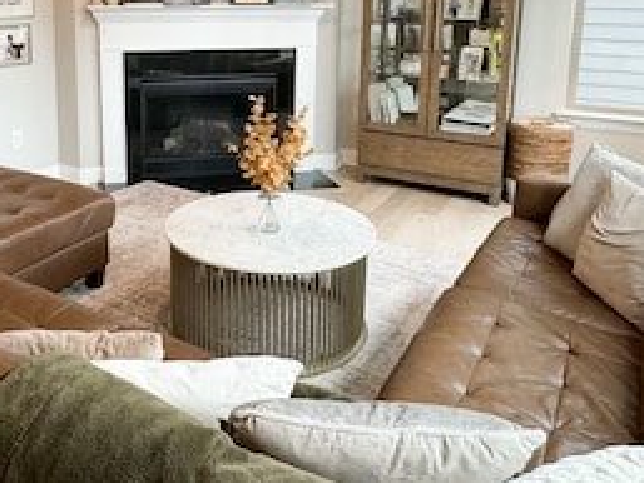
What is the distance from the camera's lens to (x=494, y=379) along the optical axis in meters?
1.88

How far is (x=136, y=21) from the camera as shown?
428 centimetres

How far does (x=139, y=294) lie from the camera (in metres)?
2.97

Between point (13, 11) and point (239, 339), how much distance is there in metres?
2.88

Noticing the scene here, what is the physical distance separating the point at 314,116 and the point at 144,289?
250 centimetres

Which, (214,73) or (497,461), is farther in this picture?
(214,73)

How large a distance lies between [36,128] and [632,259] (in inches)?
146

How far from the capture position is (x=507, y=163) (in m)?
4.64

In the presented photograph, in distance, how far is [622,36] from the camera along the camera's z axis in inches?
173

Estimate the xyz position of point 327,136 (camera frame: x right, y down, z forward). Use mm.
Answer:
(11, -840, 5219)

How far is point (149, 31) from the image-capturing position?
4.34 m

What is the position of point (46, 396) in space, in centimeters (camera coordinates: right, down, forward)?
(-35, 19, 85)

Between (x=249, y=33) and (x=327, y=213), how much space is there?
7.68 ft

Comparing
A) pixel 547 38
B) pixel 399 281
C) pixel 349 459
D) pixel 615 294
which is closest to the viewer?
pixel 349 459

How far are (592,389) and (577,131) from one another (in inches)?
121

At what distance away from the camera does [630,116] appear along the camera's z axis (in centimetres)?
451

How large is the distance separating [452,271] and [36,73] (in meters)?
2.96

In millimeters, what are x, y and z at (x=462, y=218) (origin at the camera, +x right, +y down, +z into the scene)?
(806, -180, 4307)

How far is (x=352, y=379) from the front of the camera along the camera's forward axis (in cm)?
258

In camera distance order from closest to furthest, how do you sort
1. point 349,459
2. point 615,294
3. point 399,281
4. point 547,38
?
point 349,459, point 615,294, point 399,281, point 547,38

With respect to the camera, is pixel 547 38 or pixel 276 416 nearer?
pixel 276 416

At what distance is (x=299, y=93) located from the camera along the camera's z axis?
4882mm
